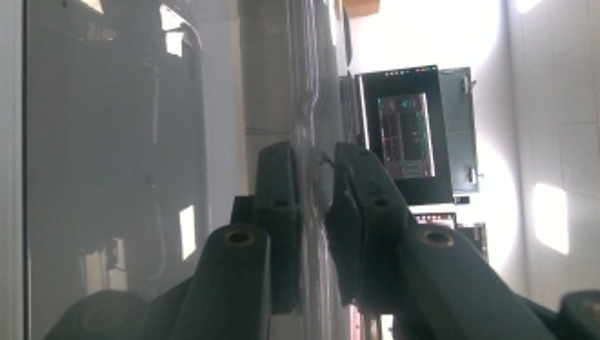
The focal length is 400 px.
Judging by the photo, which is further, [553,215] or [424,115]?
[553,215]

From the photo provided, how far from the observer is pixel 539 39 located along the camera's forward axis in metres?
3.466

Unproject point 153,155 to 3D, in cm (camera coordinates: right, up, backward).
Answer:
(-8.3, 0.8, -22.0)

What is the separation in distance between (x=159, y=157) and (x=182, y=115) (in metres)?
0.044

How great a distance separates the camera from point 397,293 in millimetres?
76

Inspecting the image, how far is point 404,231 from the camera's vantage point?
0.246 feet

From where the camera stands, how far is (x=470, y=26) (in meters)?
3.870

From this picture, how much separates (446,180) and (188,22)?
1.606 meters

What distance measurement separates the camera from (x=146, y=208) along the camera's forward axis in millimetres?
210

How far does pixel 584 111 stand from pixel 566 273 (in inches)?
53.79

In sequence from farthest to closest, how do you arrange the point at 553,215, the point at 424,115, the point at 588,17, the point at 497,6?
1. the point at 497,6
2. the point at 553,215
3. the point at 588,17
4. the point at 424,115

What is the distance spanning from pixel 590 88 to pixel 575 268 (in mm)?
1436

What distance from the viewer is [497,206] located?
3.912 meters

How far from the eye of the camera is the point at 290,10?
94mm

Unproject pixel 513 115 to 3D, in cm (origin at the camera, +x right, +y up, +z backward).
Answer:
(203.6, 52.6, -386.0)

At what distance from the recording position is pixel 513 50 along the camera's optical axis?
3.839 meters

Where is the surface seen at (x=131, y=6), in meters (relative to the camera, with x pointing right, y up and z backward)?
(-0.092, 0.090, -0.206)

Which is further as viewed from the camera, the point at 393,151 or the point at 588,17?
the point at 588,17

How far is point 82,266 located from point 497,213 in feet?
13.972

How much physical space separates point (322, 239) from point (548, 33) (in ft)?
13.167

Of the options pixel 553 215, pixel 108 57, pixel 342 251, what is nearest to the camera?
pixel 342 251

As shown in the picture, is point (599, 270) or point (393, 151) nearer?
point (393, 151)

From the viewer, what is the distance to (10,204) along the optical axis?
12.8 cm
